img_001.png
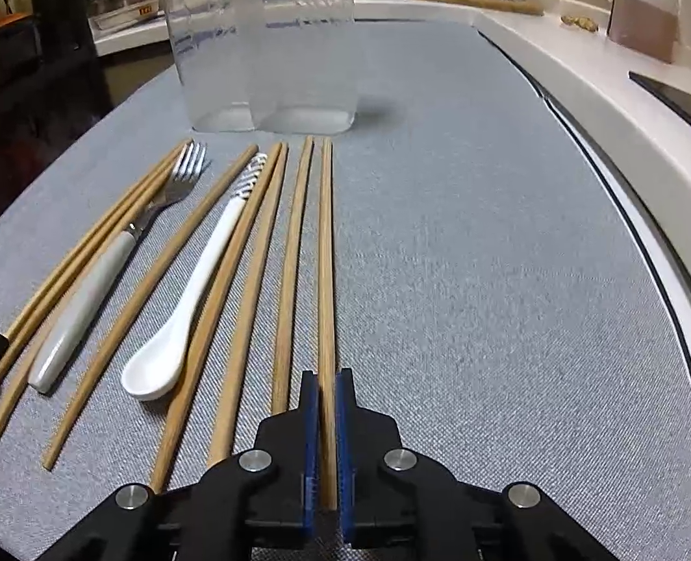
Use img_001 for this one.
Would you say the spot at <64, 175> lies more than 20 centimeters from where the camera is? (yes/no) yes
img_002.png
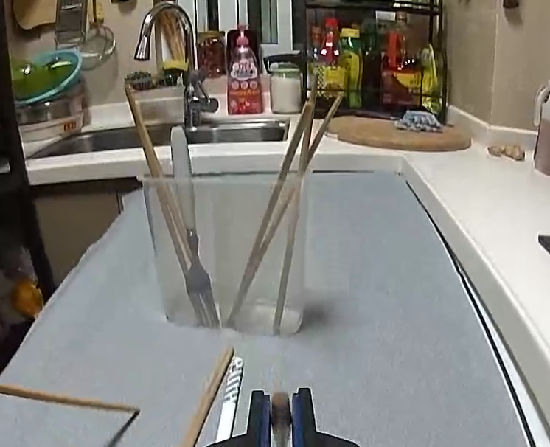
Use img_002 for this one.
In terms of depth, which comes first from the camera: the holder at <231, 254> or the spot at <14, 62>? holder at <231, 254>
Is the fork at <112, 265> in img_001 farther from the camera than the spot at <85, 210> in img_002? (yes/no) no
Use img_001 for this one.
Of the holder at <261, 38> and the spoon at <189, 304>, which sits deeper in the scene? holder
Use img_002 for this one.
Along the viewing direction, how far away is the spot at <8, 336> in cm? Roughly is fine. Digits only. 93
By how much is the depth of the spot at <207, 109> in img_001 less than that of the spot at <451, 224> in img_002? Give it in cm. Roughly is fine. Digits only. 26
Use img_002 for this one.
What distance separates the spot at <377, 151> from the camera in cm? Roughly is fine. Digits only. 89
